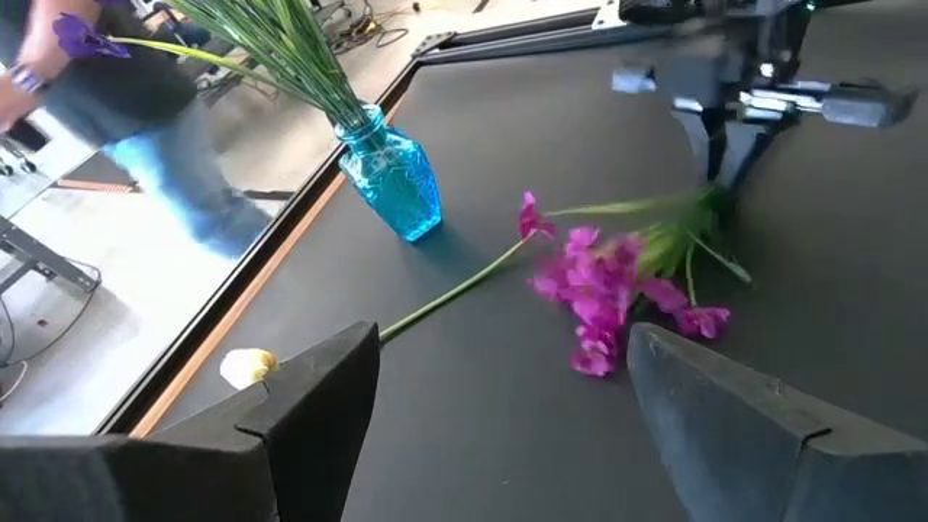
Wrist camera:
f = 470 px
(1) Tell me the coordinates of the blue vase in the camera's frame of reference, where the axes are x right, y down, z forward, in centimeters.
Solution: (-7.4, -9.0, 42.4)
(2) Give the position of the purple flower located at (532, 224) in the camera frame (x right, y down, z forward), in centimeters.
Solution: (6.1, -3.9, 43.7)
